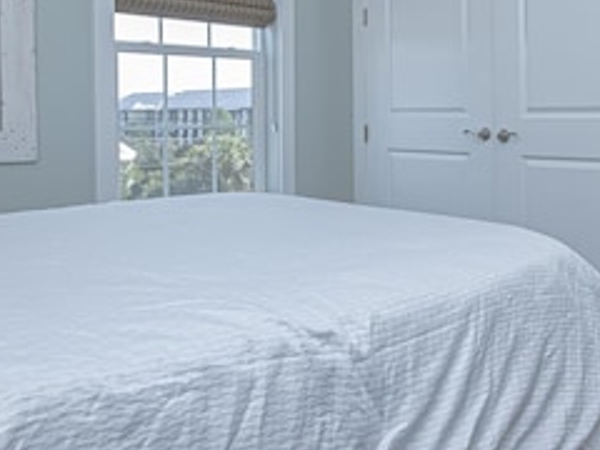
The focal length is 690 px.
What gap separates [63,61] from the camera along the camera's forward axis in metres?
2.98

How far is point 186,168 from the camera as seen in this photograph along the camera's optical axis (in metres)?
3.46

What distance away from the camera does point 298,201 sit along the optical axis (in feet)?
7.58

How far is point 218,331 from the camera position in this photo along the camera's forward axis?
1.02 m

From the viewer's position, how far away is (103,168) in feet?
10.3

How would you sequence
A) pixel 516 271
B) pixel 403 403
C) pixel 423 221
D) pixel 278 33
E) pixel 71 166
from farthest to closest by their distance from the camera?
1. pixel 278 33
2. pixel 71 166
3. pixel 423 221
4. pixel 516 271
5. pixel 403 403

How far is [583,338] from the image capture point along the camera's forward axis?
4.50ft

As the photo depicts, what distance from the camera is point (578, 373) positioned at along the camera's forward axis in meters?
1.36

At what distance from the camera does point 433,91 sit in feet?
11.0

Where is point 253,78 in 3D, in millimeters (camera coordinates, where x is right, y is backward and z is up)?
(-223, -3682, 782)

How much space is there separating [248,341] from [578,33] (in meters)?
2.24

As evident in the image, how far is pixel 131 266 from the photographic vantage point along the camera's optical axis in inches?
55.7

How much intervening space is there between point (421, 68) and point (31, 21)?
1723 millimetres

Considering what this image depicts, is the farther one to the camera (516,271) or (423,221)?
(423,221)

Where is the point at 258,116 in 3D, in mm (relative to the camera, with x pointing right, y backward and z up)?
(-195, -3732, 591)

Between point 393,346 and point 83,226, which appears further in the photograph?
point 83,226

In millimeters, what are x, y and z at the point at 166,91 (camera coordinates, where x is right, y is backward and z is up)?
(-598, -3349, 641)

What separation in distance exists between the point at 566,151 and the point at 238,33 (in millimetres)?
1782

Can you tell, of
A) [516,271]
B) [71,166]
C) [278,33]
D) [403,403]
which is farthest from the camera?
[278,33]

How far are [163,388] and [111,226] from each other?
1.05m

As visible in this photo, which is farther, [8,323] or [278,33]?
[278,33]

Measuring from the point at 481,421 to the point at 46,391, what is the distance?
27.1 inches

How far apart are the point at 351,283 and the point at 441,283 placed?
16 centimetres
